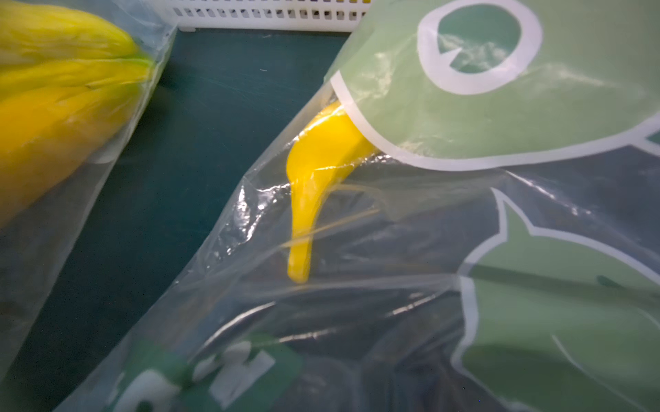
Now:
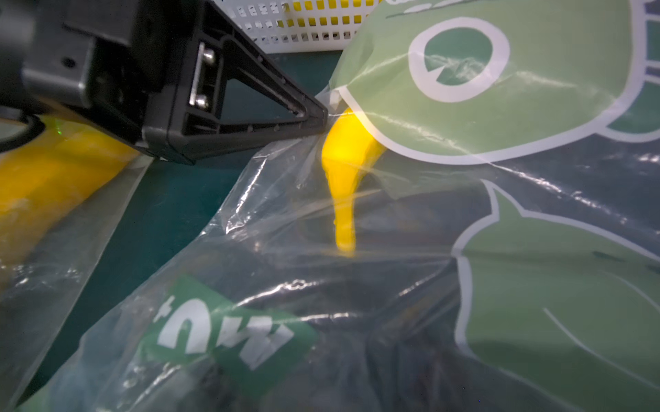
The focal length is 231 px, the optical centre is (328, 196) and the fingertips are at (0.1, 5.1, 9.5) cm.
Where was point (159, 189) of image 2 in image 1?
[129, 192]
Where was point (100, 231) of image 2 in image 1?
[54, 247]
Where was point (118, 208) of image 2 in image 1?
[76, 218]
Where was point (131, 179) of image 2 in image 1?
[92, 180]
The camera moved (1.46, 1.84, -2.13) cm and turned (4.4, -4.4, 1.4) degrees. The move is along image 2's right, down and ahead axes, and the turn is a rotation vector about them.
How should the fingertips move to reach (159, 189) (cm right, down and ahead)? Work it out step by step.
In image 1: (129, 192)
Lens distortion: small
Without the rotation = (129, 192) rotated by (-4.4, 4.4, -1.4) degrees = (158, 214)
Disparity in y = 214 - 189 = 25 px
Pixels from centre = 214 - 196 = 18 px
Depth = (focal length * move down - pixels from centre * move ahead) / disparity = (231 * 1.84 - 18 * (-2.13)) / 25 = (425.04 - (-38.34)) / 25 = 463.38 / 25 = 18.5 cm
Right of the camera = (x - centre x) * depth / focal length = (159 - 328) * 18.5 / 231 = -13.5 cm
Down from the camera = (y - centre y) * depth / focal length = (189 - 196) * 18.5 / 231 = -0.6 cm
From the fingertips = (right, down, depth) - fingertips = (-13.5, -0.6, 18.5) - (0.1, 5.1, 9.5) = (-13.6, -5.7, 9.0) cm
Would the fingertips close on that exact spot? no
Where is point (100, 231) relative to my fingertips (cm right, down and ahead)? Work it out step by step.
In image 1: (54, 247)
Lens distortion: small
Without the rotation = (54, 247) rotated by (-4.4, 4.4, -1.4) degrees = (90, 267)
Disparity in y = 267 - 231 = 36 px
Pixels from centre = 267 - 196 = 71 px
Depth = (focal length * move down - pixels from centre * move ahead) / disparity = (231 * 1.84 - 71 * (-2.13)) / 36 = (425.04 - (-151.23)) / 36 = 576.27 / 36 = 16.0 cm
Right of the camera: about -15.9 cm
Down from the camera: about 2.3 cm
From the fingertips = (right, down, depth) - fingertips = (-15.9, 2.3, 16.0) - (0.1, 5.1, 9.5) = (-16.0, -2.8, 6.5) cm
Would the fingertips close on that exact spot? no
